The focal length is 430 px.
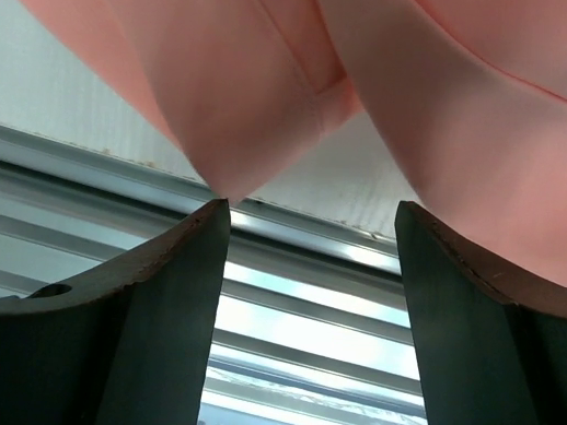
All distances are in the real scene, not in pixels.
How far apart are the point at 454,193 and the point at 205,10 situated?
11.0cm

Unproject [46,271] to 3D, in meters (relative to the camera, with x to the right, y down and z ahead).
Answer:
(-0.114, 0.028, 0.213)

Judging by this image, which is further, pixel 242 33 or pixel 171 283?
pixel 242 33

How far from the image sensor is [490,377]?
7.5 centimetres

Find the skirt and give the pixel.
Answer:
(286, 47)

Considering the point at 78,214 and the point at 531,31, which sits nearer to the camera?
the point at 531,31

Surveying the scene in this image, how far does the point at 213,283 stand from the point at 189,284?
1.03 inches

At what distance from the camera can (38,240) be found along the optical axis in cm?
20.8

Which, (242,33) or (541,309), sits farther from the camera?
(242,33)

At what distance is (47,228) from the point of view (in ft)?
0.673

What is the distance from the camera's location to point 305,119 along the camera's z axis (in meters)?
0.153

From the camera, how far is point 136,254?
0.339 feet

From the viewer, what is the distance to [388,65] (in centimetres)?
14.1

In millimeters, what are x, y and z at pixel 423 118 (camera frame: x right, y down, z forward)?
(49, -34, 146)

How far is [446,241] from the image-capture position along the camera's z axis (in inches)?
4.21

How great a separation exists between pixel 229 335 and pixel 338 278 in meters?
0.064

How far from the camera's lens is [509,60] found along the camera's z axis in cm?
13.5

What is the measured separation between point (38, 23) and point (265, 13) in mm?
96
